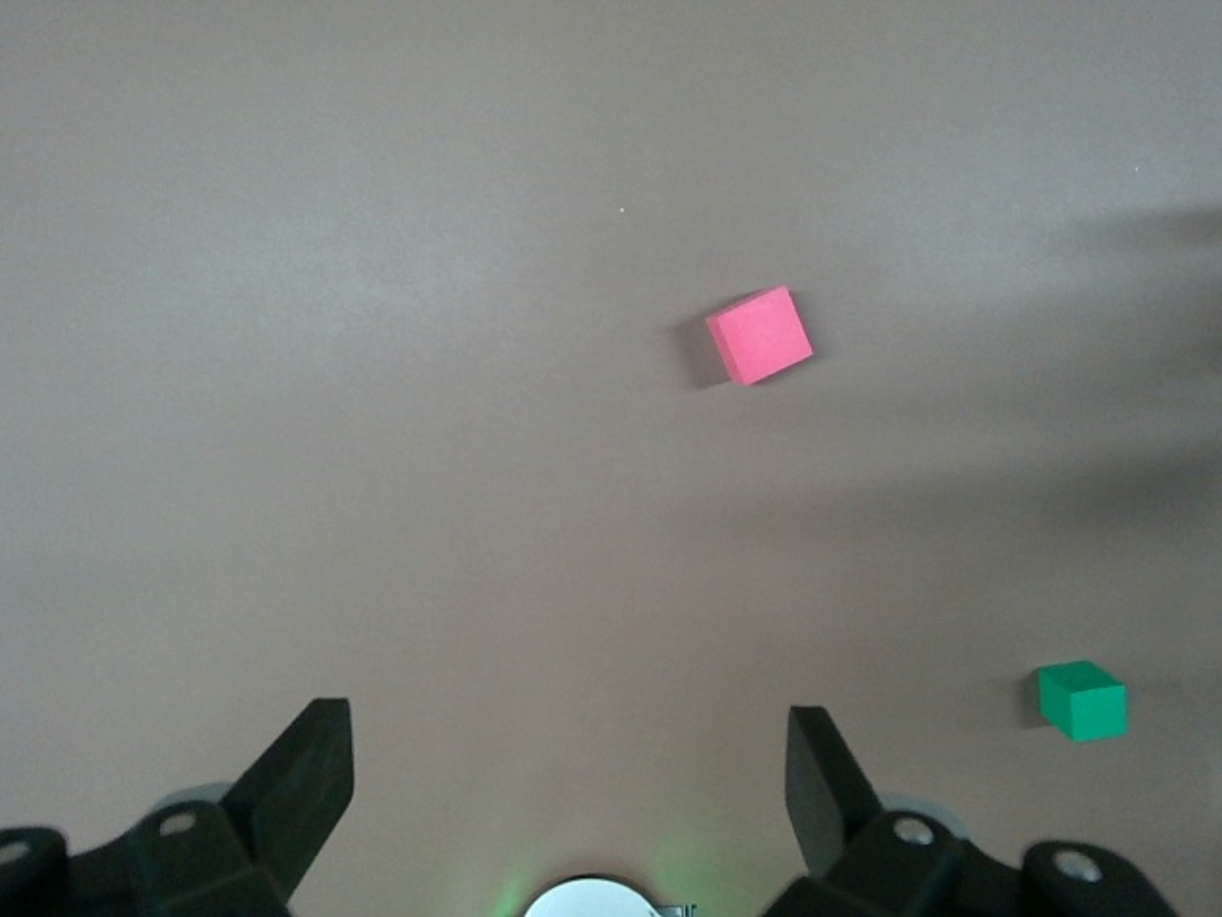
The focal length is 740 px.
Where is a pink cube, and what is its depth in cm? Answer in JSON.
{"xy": [760, 339], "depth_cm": 57.7}
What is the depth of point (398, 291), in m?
0.622
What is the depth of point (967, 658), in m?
0.697
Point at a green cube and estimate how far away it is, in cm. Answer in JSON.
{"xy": [1083, 702], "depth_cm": 65.5}
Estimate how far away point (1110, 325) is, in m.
0.640
